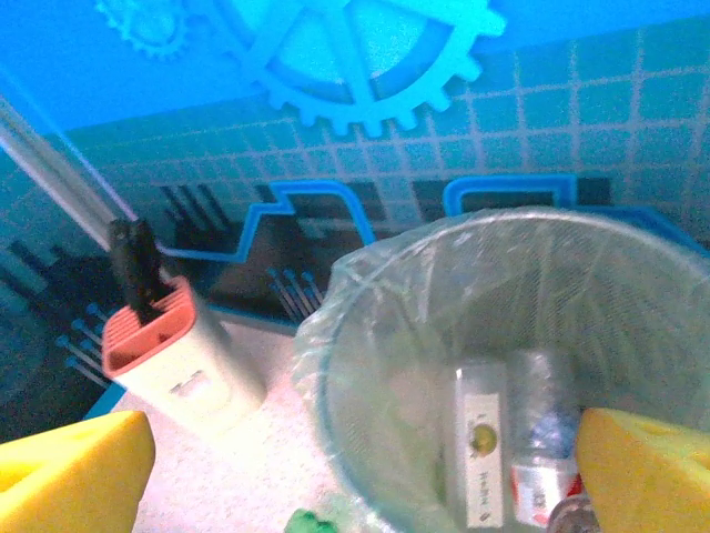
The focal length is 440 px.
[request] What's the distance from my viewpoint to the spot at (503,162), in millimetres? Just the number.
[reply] 370
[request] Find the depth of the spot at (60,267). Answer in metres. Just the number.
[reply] 0.745
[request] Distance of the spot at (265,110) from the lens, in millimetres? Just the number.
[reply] 443
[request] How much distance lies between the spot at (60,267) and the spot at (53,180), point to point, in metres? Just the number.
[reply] 0.147
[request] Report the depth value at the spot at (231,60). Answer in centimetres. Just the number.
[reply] 41.6
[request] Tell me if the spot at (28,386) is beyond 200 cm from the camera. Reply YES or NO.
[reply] NO
